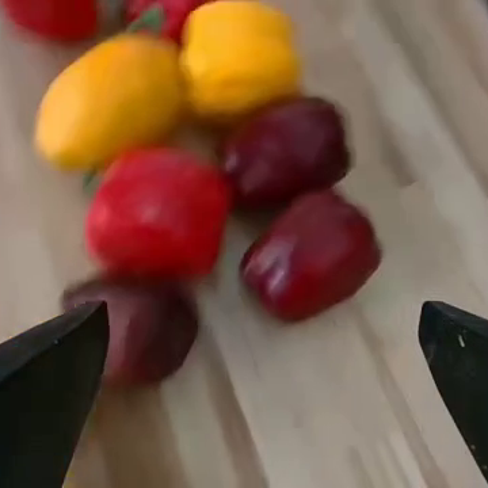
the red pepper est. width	0.071 m
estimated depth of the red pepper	0.229 m
